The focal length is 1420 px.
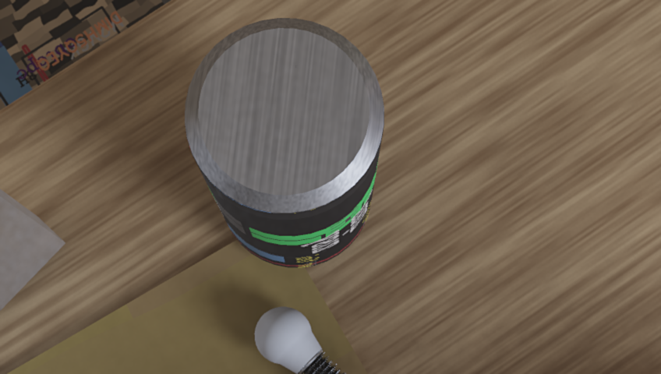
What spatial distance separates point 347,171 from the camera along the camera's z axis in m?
0.37

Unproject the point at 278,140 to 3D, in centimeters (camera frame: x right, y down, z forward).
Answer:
(-1.4, -1.2, 37.2)

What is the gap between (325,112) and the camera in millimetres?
373

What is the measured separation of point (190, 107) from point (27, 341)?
0.16m

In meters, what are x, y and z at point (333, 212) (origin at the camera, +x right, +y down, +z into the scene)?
(0.001, 0.007, 0.394)

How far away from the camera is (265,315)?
484mm

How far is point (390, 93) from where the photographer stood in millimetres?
515

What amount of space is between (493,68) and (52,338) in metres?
0.18

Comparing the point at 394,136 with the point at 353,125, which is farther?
the point at 394,136

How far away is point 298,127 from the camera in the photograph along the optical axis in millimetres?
373

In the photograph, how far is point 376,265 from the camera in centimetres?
50.4

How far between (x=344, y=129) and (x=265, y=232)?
0.06m

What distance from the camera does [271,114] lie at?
373mm

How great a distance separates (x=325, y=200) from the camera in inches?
14.67

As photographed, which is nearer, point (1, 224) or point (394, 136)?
point (1, 224)

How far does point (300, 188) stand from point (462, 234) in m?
0.15

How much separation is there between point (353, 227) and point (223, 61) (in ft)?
0.33

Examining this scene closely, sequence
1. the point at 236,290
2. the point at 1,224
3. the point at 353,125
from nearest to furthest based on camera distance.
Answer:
the point at 353,125
the point at 1,224
the point at 236,290

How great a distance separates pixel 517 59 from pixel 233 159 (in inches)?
6.98

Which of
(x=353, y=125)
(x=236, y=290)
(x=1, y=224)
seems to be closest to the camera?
(x=353, y=125)

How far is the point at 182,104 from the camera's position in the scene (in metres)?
0.51

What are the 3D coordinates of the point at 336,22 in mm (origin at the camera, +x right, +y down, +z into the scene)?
(2, -60, 519)
